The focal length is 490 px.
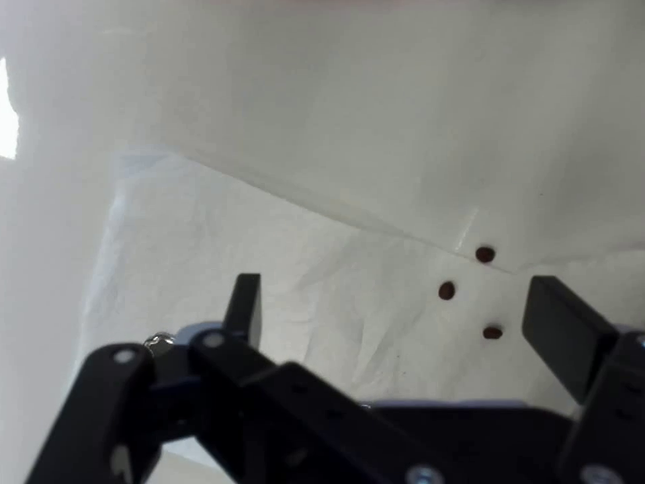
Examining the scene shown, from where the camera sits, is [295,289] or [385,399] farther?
[385,399]

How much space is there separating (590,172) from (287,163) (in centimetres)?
14.4

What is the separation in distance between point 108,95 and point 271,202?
0.090 metres

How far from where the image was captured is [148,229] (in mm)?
247

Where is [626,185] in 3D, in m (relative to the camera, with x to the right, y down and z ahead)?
(0.145, -0.027, 0.243)

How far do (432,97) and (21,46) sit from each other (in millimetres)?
187

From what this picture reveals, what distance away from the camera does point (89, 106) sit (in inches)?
8.92

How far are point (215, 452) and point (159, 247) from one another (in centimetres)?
15.9

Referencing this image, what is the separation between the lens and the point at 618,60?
22.3 cm

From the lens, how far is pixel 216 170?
0.237 m

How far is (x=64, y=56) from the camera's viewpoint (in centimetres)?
21.9

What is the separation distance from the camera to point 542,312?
15.2cm

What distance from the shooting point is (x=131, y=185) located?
23.9 centimetres

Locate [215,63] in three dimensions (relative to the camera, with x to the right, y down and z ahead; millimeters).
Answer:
(-48, -80, 220)

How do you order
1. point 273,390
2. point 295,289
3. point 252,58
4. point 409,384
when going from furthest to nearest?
point 409,384 → point 295,289 → point 252,58 → point 273,390

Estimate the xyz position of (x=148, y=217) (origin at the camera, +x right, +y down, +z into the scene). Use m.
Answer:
(-0.088, -0.012, 0.244)

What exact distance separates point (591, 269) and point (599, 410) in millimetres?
192

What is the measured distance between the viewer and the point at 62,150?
23.4 cm

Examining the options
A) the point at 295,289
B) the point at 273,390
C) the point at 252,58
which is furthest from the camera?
the point at 295,289

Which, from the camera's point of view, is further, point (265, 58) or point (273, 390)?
point (265, 58)

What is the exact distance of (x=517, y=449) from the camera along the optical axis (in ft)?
0.283

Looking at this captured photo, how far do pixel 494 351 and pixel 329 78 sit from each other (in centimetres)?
17.0

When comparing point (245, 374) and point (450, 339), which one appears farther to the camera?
point (450, 339)
